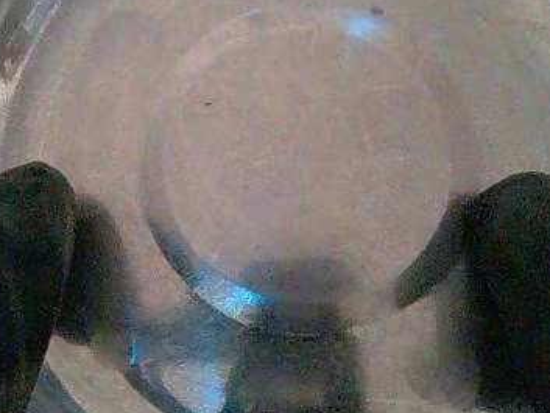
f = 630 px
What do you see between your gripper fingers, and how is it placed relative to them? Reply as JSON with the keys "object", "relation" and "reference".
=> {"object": "clear round dish", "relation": "between", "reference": "dark gripper fingers"}
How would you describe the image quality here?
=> Dim, grainy and blurry
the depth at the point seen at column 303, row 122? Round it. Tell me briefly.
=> Close to 11 centimeters.
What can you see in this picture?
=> A clear, round, glass-like dish with bluish glints is seen up close against a plain beige-grey background, with dark gripper fingers at the left and right edges.
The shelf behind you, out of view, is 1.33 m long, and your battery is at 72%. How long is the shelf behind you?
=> 1.33 m
